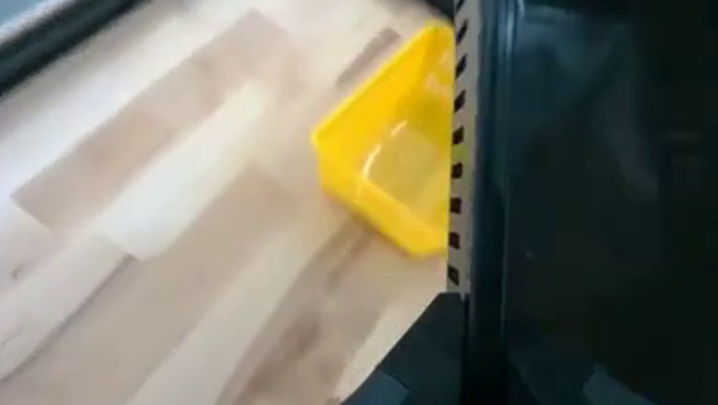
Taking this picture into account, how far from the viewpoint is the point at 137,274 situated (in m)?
0.357

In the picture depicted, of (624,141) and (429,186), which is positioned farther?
(429,186)

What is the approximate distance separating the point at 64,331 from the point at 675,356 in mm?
305

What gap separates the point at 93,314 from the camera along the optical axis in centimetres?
34.1

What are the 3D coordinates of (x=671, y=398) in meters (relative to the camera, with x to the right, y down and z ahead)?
(0.092, 0.058, 0.165)

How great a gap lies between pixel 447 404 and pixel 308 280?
0.320 m

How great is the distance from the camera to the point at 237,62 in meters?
0.446

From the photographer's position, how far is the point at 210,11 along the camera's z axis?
1.512ft

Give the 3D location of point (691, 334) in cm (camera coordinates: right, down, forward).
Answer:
(10.0, 4.0, 16.8)

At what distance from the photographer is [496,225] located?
0.297ft

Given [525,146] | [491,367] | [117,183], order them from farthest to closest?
1. [117,183]
2. [525,146]
3. [491,367]

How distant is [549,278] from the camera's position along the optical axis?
16.1 centimetres

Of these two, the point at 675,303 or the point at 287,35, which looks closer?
the point at 675,303

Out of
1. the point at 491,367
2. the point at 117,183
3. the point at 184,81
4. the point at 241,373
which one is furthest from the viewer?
the point at 184,81

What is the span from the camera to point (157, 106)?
0.412 meters

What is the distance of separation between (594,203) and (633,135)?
0.025 metres

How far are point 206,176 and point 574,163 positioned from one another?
0.282 metres

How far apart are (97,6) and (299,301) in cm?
24.6

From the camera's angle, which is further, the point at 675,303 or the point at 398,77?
the point at 398,77

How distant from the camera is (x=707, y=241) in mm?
172

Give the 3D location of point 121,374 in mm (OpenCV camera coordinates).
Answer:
(-128, 94, 330)

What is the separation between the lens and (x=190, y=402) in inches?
13.05
